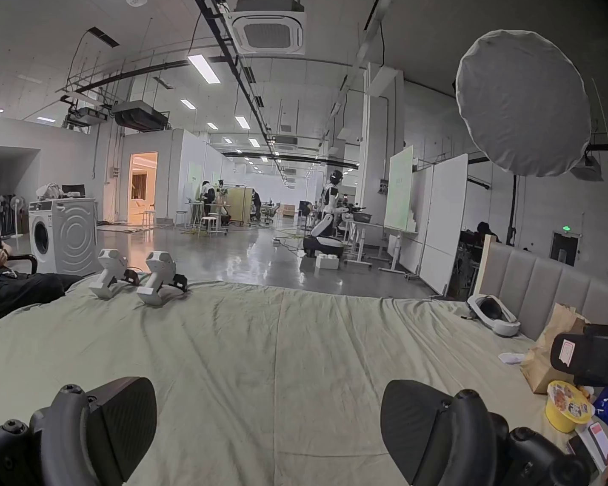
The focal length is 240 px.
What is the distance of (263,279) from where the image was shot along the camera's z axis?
9.337 feet

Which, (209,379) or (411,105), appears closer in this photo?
(209,379)

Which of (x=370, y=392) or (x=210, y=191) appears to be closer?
(x=370, y=392)

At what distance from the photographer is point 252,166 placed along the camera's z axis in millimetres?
7019

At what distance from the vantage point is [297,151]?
286.37 inches

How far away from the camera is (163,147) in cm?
592.0

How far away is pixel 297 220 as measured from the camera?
6746mm

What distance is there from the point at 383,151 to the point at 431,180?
2740mm

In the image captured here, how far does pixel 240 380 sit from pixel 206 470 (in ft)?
0.714

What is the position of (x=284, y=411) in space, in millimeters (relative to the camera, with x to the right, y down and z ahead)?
(-27, 298, 358)

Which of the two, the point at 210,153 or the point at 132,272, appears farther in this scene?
the point at 210,153

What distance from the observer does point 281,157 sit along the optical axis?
6.983 meters

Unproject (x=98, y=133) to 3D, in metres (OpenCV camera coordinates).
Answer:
(-5.705, -3.448, 4.817)

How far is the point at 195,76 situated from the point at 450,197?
21.343 ft

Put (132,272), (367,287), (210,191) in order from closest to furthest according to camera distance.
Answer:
(132,272) < (367,287) < (210,191)

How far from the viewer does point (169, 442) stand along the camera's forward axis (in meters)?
0.234

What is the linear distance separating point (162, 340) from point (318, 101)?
7.612 metres

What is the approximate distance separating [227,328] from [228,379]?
21.7 cm

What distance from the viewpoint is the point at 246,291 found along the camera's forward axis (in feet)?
3.080

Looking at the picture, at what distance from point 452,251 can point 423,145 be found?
5107 millimetres

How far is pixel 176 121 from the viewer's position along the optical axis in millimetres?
6118

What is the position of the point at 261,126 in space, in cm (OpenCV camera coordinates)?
(-120.8, -368.1, 699.2)

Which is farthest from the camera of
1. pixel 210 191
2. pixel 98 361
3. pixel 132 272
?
pixel 210 191
